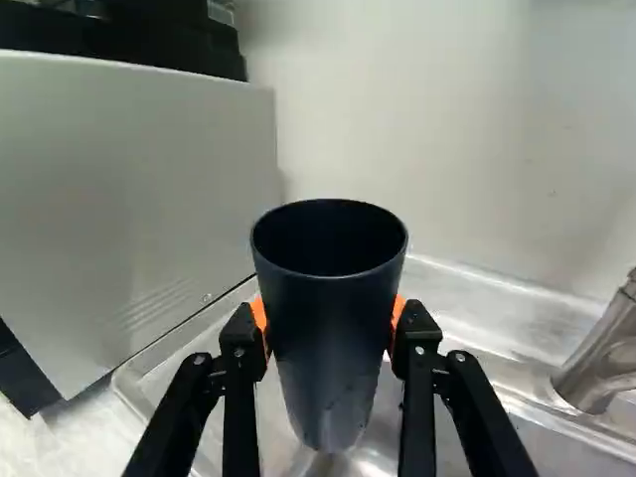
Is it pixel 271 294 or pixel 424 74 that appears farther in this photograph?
pixel 424 74

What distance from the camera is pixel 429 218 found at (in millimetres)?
386

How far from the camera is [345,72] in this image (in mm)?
361

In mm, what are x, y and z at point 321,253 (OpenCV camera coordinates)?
(-4, 4, 166)

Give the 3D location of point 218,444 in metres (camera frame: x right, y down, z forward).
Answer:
(-0.106, 0.192, 0.228)

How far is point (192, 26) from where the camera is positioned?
261 mm

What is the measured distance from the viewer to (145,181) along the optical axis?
238 millimetres

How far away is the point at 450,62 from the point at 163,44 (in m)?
0.334

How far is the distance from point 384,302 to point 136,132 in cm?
26.9

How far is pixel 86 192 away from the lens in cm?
20.0

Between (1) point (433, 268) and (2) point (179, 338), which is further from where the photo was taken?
(1) point (433, 268)

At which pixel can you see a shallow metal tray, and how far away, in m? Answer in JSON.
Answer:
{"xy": [169, 359], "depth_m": 0.305}

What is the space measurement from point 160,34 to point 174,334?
0.344 m

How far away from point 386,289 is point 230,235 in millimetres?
316

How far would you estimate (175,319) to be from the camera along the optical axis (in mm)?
314

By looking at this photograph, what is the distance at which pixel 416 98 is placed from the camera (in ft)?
1.088

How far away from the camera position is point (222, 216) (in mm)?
335

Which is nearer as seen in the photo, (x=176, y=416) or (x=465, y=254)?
(x=176, y=416)

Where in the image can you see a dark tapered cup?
(332,348)
